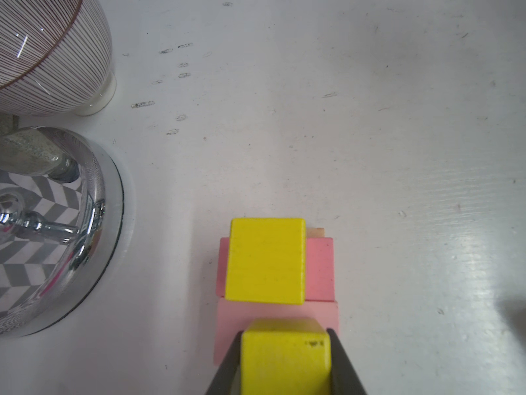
(1) If I want the fingers aimed exactly at the yellow cube at [266, 250], how do I shift them without going forward, in cm?
Solution: 0.4cm to the left, 3.8cm up.
(2) The pink bar at [319, 311] — how far ahead of the fingertips along the approach axis, in cm?
Solution: 1.4cm.
(3) How deep is the yellow cube at [266, 250] relative to the fingertips, in the gripper's pointing direction, in cm?
Solution: 1.0cm.
(4) Please give the horizontal and the vertical move that line up the jaws with the pink bar at [319, 311]. [cm]
Solution: 2.0cm to the right, 0.2cm up.
